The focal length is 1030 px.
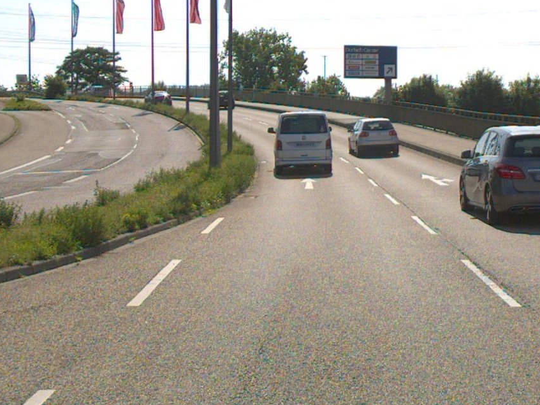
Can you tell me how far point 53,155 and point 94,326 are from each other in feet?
115

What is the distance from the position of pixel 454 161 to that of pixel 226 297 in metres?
24.5

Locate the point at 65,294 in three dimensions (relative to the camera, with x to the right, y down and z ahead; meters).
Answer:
(-1.78, 0.76, 9.26)

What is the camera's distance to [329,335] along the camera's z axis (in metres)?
7.48

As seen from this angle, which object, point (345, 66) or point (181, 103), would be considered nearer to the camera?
point (345, 66)

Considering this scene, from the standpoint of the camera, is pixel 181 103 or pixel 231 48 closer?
pixel 231 48

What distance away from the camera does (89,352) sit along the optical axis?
703cm

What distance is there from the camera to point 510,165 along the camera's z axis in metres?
15.3

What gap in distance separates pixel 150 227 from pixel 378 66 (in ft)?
172

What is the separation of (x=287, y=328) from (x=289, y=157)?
80.6 feet

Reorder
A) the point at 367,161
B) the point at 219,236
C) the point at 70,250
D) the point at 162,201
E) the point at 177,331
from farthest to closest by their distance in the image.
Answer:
the point at 367,161 → the point at 162,201 → the point at 219,236 → the point at 70,250 → the point at 177,331

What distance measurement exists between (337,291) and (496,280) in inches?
65.9

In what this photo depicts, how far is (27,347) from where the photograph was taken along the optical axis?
7.24 meters

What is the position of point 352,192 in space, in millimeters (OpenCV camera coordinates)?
(1733, -192, 21679)

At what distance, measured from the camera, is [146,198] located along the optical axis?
17.5m

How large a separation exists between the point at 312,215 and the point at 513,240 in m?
4.33

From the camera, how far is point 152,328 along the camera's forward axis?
7818 millimetres

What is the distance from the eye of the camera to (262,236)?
44.3 ft

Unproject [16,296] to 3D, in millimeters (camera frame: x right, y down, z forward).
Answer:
(-2183, 767, 9157)

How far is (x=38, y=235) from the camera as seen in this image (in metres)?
12.0

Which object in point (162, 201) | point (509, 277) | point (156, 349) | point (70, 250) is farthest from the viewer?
point (162, 201)

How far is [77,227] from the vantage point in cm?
1260

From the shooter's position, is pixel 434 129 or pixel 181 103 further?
pixel 181 103
